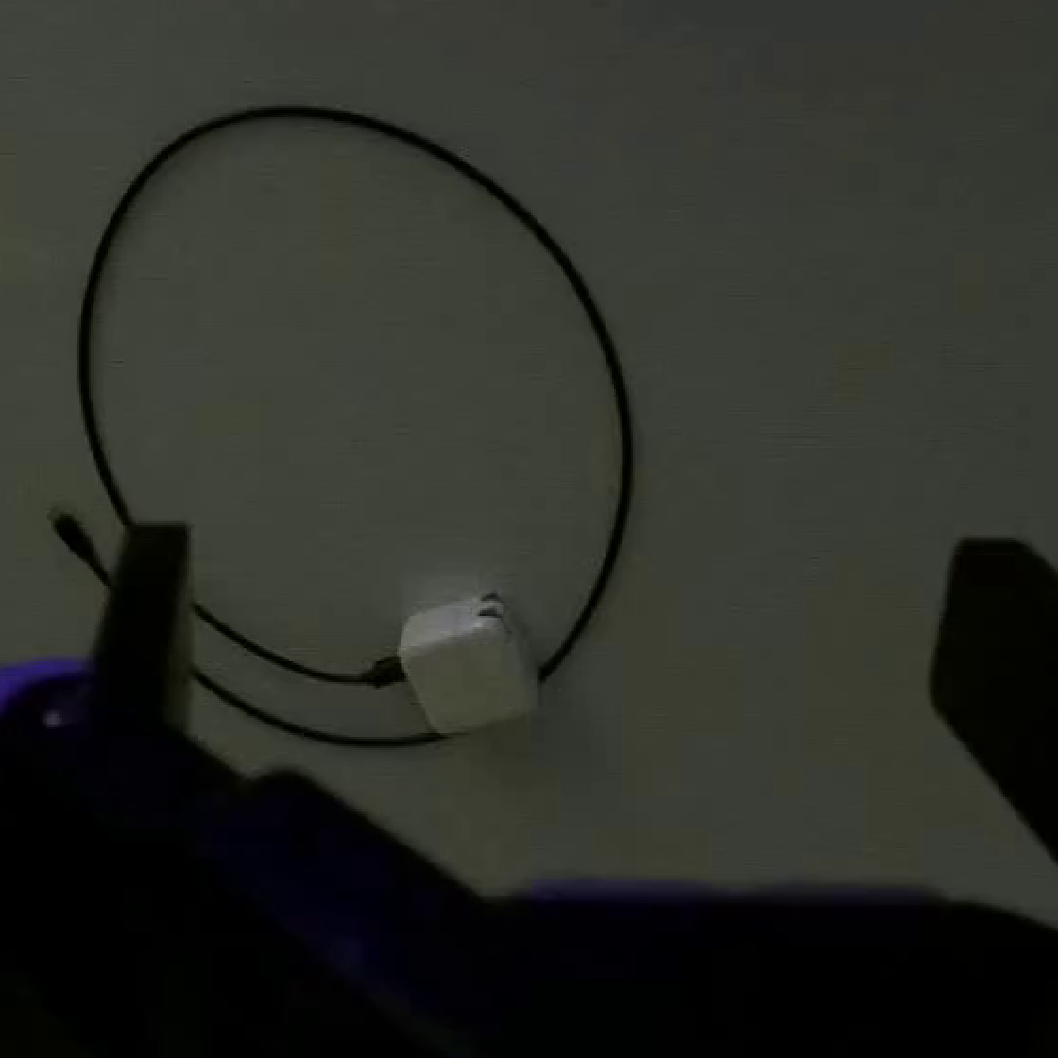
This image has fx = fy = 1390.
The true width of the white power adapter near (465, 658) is 5 centimetres.
